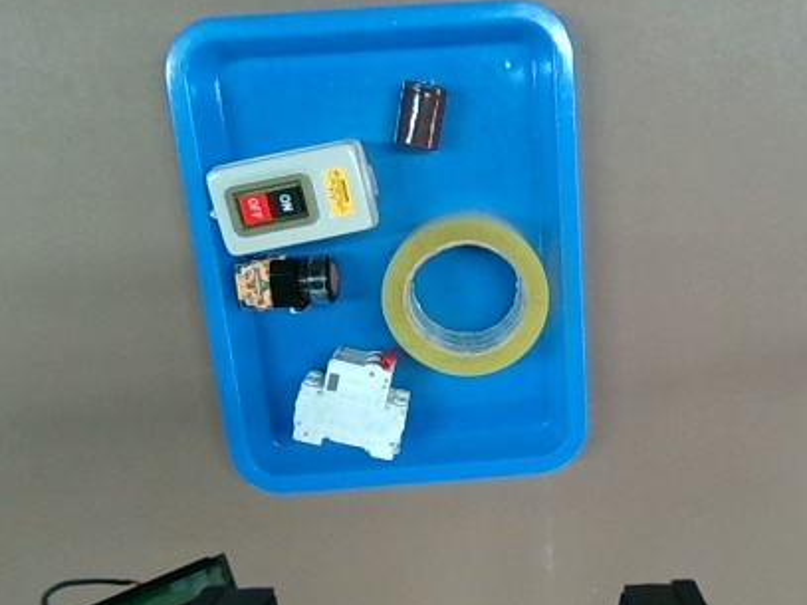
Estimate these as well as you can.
Operator: Between the tape and the blue tray at x=286, y=80, which is wider in real life?
Robot: blue tray
Operator: Moving the blue tray at x=286, y=80 toward the tape: is that a move to the left or to the right in this view?
Robot: right
Operator: To get to the tape, what vertical direction in the photo does the blue tray at x=286, y=80 need to move in?
Robot: down
